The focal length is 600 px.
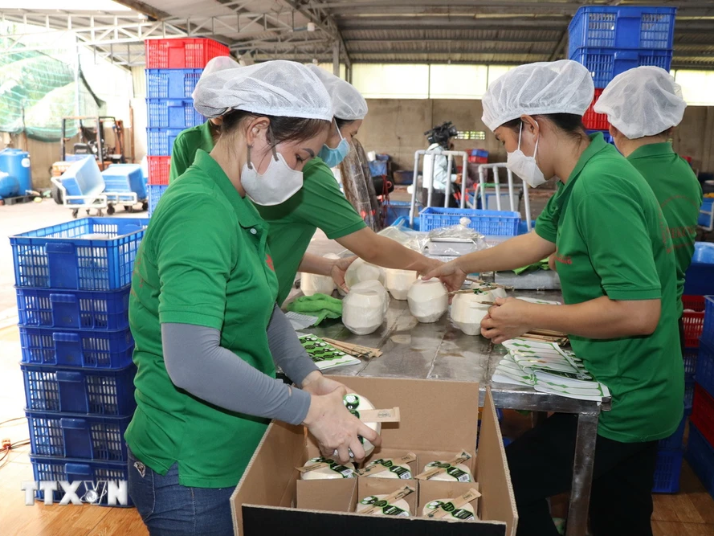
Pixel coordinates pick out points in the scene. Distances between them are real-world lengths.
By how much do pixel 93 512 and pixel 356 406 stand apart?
2.03 metres

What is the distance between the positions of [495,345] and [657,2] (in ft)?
38.4

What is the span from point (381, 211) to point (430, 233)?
156 inches

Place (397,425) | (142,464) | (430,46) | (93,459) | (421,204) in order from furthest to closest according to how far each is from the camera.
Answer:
1. (430,46)
2. (421,204)
3. (93,459)
4. (397,425)
5. (142,464)

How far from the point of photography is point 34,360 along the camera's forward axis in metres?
2.69

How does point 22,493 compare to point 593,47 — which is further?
point 593,47

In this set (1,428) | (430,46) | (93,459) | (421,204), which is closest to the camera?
(93,459)

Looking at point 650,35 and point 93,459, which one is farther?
point 650,35

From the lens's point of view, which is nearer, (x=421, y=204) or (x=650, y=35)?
(x=650, y=35)

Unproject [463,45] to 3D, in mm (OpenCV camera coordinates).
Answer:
(2716, -5697, 15442)

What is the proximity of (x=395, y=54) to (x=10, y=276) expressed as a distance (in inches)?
483

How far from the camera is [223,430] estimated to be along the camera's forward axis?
3.90 ft

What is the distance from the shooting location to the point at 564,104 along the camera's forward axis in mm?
1605

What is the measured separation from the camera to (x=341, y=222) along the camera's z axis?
208 cm

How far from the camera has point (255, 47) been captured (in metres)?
15.9

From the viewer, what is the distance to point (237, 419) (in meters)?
1.21

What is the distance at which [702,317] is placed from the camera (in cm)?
309

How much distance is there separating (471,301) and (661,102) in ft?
4.55

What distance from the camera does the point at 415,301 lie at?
7.12 feet

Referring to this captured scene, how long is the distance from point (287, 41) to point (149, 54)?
9.26 metres

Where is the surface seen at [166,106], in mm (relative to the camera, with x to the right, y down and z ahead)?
(-1871, -1587, 5977)

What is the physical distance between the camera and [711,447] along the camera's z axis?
110 inches

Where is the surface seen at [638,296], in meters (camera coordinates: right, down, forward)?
(0.63, 0.06, 1.35)
